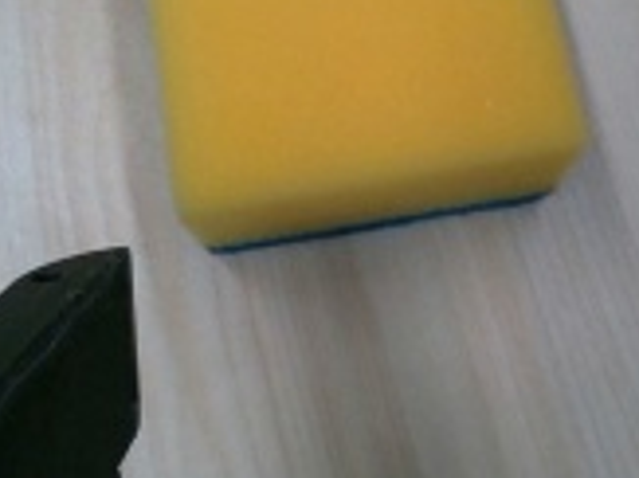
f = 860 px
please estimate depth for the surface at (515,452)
6.4 in
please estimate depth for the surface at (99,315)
3.4 in
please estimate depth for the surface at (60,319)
3.2 in
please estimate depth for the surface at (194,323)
6.7 in
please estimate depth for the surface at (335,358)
6.6 in
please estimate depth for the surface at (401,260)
6.7 in
